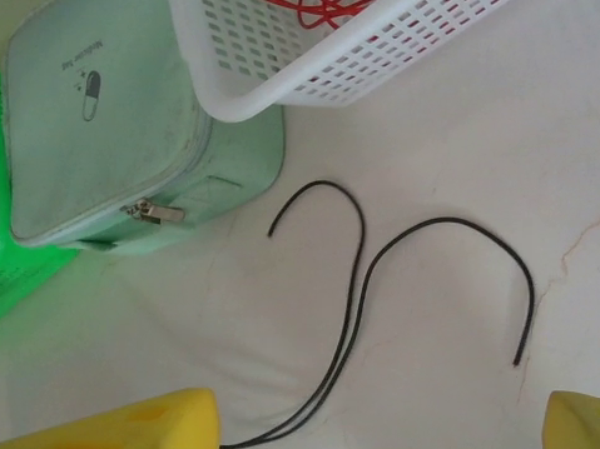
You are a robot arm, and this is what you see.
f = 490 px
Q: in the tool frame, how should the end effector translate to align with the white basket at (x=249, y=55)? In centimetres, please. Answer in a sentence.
The end effector points straight at the white basket at (x=249, y=55) after shifting 8.6 centimeters left and 3.4 centimeters up.
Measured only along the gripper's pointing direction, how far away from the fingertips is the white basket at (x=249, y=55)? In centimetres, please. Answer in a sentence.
Moving straight along its axis, the tool tip reaches the level of the white basket at (x=249, y=55) after 27.3 centimeters.
